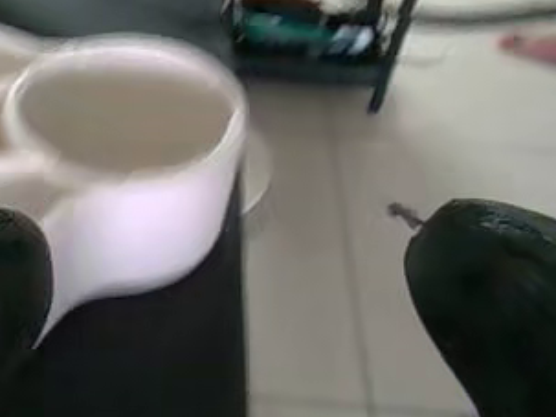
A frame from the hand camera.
Please compare the spot at (435, 278) and the spot at (35, 153) and say which is nearer to the camera. Answer in a sentence.
=> Of the spot at (435, 278) and the spot at (35, 153), the shallower in depth is the spot at (435, 278).
What depth would a depth sensor at the camera report for the spot at (500, 399)? Answer in a sentence.
=> The spot at (500, 399) sits 8.7 centimeters from the camera.
Distance of the spot at (555, 276) relative to the spot at (446, 272)? Answer in a sentence.
=> The spot at (555, 276) lies at a distance from the spot at (446, 272) of about 1.1 centimeters.
I'd like the distance from the camera to the spot at (433, 254). Answer in a sentence.
=> The distance from the camera to the spot at (433, 254) is 8.9 centimeters.
Determine whether the spot at (555, 276) is positioned at a distance of less than 5 centimeters from the camera. True or false?
=> false
Depth reading at the spot at (448, 223)? Answer in a sentence.
=> The scene depth at the spot at (448, 223) is 9.0 centimeters.
Find the depth of the spot at (446, 272). Answer in a sentence.
=> The spot at (446, 272) appears at a camera distance of 8.5 centimeters.
In three-dimensional space, how far apart are the spot at (433, 254) and the spot at (35, 153)? Answer in a sentence.
=> The 3D distance between the spot at (433, 254) and the spot at (35, 153) comes to 10.2 centimeters.
